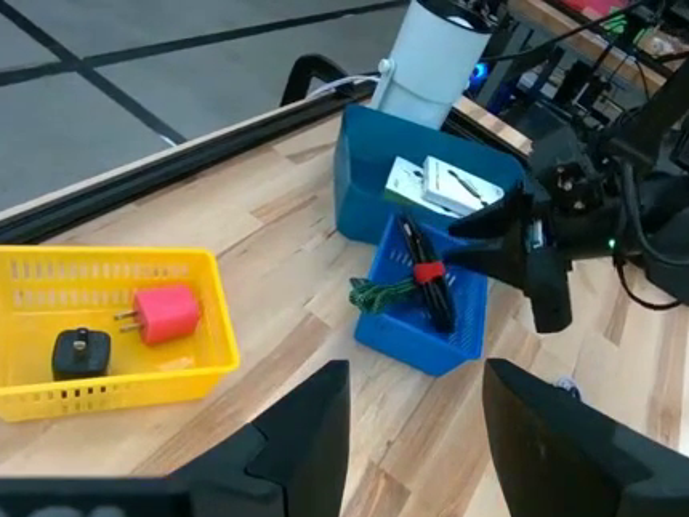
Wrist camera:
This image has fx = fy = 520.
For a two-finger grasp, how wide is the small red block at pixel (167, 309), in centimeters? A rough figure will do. My estimate is 4 cm.
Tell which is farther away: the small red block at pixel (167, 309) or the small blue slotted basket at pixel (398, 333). The small blue slotted basket lies farther out.
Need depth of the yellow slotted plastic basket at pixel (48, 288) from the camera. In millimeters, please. I'd say 368 mm.
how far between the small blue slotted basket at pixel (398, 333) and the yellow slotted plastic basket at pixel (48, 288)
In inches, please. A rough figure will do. About 11 in.
